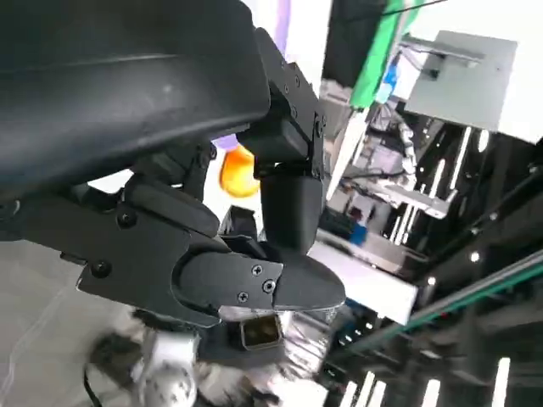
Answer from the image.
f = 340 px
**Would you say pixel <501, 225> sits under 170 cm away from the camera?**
no

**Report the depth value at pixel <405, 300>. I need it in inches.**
approximately 138.0 in

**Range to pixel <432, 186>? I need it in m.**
approximately 5.233 m

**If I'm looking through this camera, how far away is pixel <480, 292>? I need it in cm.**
approximately 371.2 cm

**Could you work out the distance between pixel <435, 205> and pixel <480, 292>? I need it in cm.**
approximately 189.4 cm

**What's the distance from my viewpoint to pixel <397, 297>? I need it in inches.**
approximately 139.0 in

